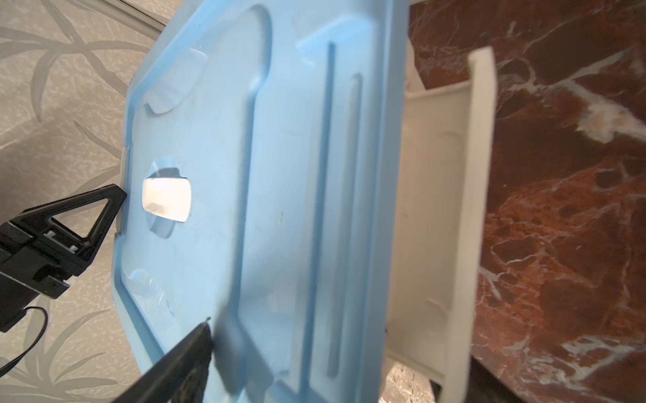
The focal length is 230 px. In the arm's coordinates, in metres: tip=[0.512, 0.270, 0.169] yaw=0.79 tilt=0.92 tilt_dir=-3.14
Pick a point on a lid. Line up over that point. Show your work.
Lid: at (279, 209)
Going straight down, the gripper lands at: (312, 333)
Error right in the image: about 0.010 m (measured in the arm's xy plane; from this camera angle, the point appears left of the landing spot)
Error up in the image: about 0.045 m
Image right, in the arm's axes = (cos(yaw), sin(yaw)) = (cos(0.79), sin(0.79)) = (0.704, 0.710)
Image up, in the arm's axes = (-sin(yaw), cos(yaw)) = (-0.710, 0.704)
Move = error right * image right + error up * image up = 0.010 * (0.704, 0.710) + 0.045 * (-0.710, 0.704) = (-0.025, 0.039) m
Goal = tip + move = (0.512, 0.270) + (-0.025, 0.039) = (0.487, 0.309) m
Length of the move = sqrt((-0.025)^2 + 0.039^2) = 0.046 m
Already lined up (within 0.02 m)? 0.046 >= 0.02, so no
